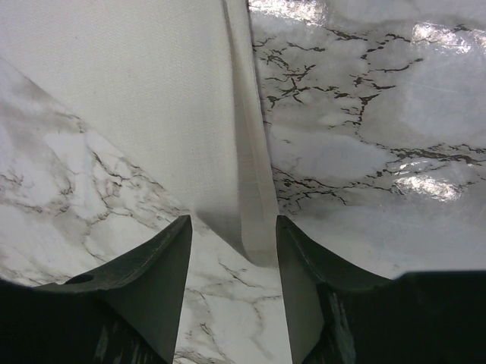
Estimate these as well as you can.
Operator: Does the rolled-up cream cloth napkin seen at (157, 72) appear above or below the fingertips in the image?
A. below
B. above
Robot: B. above
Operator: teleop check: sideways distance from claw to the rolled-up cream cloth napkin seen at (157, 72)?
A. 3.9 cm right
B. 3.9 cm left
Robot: B. 3.9 cm left
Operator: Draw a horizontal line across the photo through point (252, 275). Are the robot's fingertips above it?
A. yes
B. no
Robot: A. yes
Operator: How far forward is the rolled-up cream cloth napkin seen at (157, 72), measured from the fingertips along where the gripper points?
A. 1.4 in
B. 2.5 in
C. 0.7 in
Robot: B. 2.5 in
